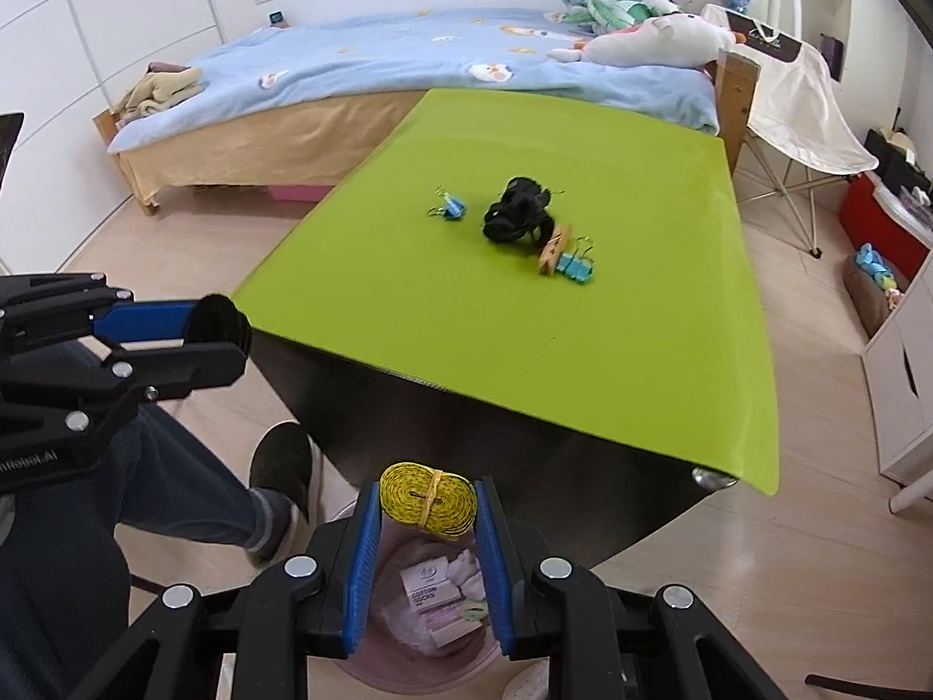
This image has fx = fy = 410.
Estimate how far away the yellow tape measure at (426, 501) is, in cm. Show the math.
True span ≈ 1.8 cm
Opposite edges: (418, 528), (436, 469)
Span in the image = sqrt((436 - 418)^2 + (528 - 469)^2) = 62 px
Distance from the camera = focal length * true span / span in the image = 410 * 1.8 / 62 = 11.9 cm
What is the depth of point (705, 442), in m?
0.205
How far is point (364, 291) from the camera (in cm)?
30.6
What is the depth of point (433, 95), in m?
0.560
